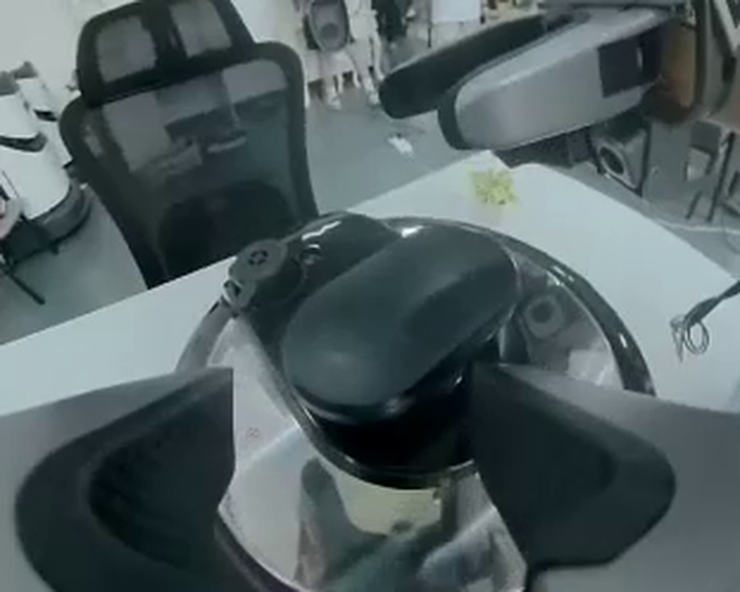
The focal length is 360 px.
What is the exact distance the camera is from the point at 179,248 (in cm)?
75.7

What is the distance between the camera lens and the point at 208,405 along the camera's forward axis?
80 millimetres

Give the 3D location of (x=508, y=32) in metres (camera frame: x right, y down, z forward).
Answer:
(0.074, -0.130, 0.145)

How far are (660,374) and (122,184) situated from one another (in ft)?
3.171

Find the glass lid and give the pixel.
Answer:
(591,326)

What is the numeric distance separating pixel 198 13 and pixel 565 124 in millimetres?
733

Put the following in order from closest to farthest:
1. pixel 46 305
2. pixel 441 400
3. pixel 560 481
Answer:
pixel 560 481 < pixel 441 400 < pixel 46 305

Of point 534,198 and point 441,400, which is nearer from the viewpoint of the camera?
point 441,400

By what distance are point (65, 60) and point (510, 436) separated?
12.780 ft

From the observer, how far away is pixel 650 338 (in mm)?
427

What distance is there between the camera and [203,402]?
0.078m

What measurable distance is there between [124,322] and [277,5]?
4.091 metres

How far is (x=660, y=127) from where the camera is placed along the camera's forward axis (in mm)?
137

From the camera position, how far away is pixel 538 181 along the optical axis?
0.652 metres

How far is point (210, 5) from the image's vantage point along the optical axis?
0.501 meters

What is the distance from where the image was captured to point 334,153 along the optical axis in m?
2.719

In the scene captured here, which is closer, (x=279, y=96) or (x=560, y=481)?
(x=560, y=481)

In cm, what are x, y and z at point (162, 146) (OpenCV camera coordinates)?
(-43.2, -29.0, 63.3)
